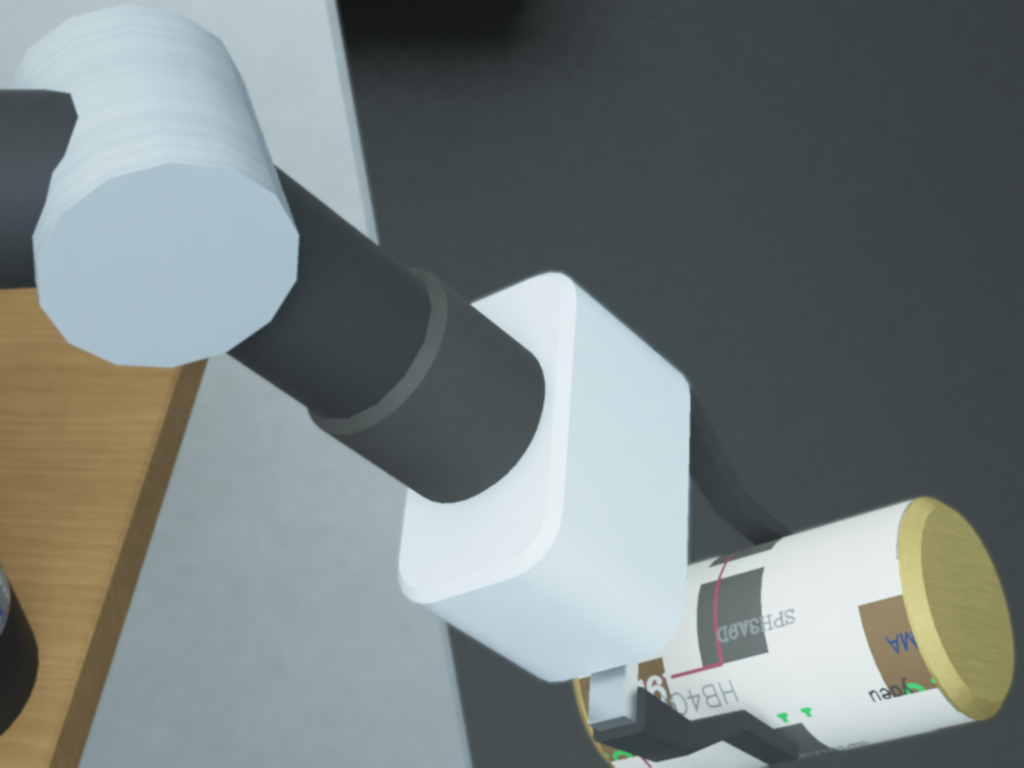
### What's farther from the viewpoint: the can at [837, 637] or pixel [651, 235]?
Between the can at [837, 637] and pixel [651, 235], the one lying at greater depth is pixel [651, 235].

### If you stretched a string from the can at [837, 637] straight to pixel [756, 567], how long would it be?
The straight-line distance between the can at [837, 637] and pixel [756, 567] is 1.5in.

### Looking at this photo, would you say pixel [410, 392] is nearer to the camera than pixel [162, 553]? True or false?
True.

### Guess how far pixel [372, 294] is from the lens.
Pixel [372, 294] sits 15.8in from the camera.

